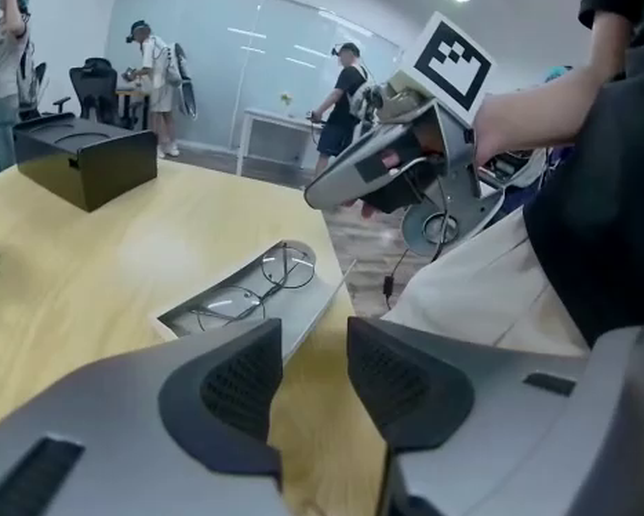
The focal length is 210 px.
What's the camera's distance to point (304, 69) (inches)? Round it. roughly 95 in
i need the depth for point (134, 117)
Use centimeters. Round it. roughly 158 cm
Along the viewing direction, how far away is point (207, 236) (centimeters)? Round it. roughly 25 cm
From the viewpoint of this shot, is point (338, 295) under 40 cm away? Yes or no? yes
